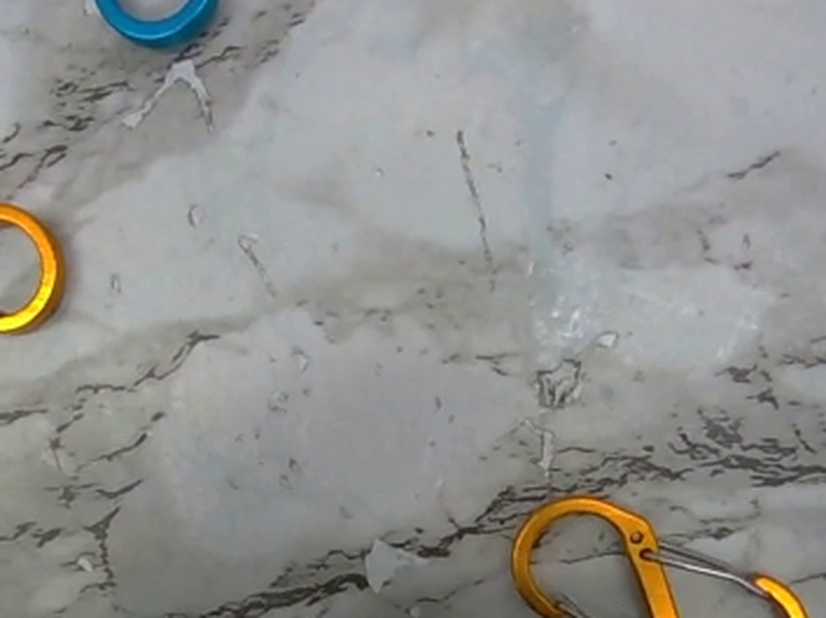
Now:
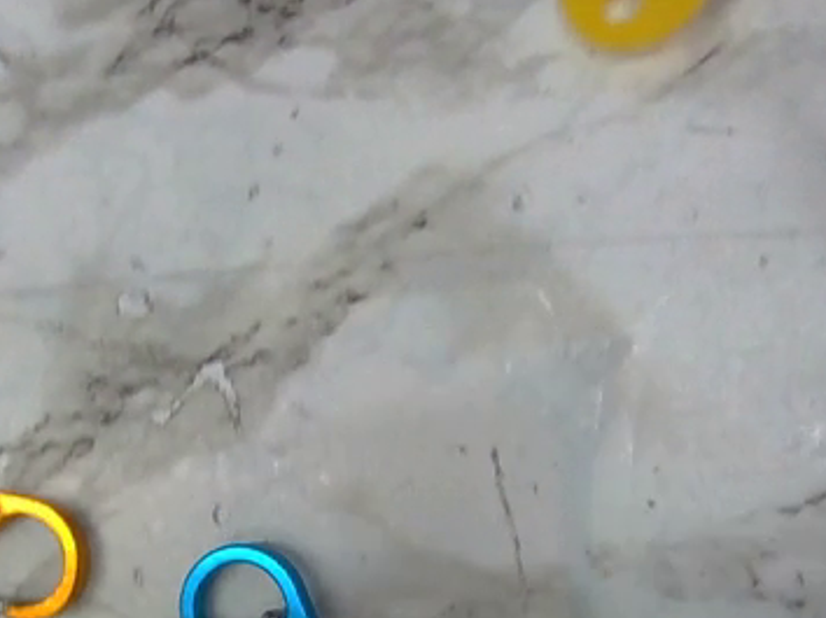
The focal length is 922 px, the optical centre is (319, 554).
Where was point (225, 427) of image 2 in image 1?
[197, 126]
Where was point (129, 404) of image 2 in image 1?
[100, 109]
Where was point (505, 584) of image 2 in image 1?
[472, 264]
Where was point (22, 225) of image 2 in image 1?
out of view
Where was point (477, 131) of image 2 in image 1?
out of view
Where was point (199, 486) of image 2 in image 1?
[173, 187]
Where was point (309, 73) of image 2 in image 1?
out of view
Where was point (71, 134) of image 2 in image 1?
out of view
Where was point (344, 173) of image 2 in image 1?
out of view
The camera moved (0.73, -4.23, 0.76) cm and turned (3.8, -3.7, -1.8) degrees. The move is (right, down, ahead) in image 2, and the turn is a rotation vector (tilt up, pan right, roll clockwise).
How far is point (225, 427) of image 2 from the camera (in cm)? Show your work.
In image 1: (197, 126)
Lens distortion: small
Corrected for the turn = (197, 126) rotated by (-3.8, 3.7, 1.8) degrees = (272, 198)
Disparity in y = 198 - 427 = -229 px
Pixels from centre = 198 - 554 = -356 px
Depth = (focal length · move down - pixels from centre · move ahead) / disparity = (922 · (-4.23) - (-356) · 0.76) / (-229) = (-3900.06 - (-270.56)) / (-229) = -3629.5 / (-229) = 15.8 cm
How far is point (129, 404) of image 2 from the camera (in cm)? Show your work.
In image 1: (100, 109)
Lens distortion: small
Corrected for the turn = (100, 109) rotated by (-3.8, 3.7, 1.8) degrees = (180, 182)
Disparity in y = 182 - 404 = -222 px
Pixels from centre = 182 - 554 = -372 px
Depth = (focal length · move down - pixels from centre · move ahead) / disparity = (922 · (-4.23) - (-372) · 0.76) / (-222) = (-3900.06 - (-282.72)) / (-222) = -3617.34 / (-222) = 16.3 cm
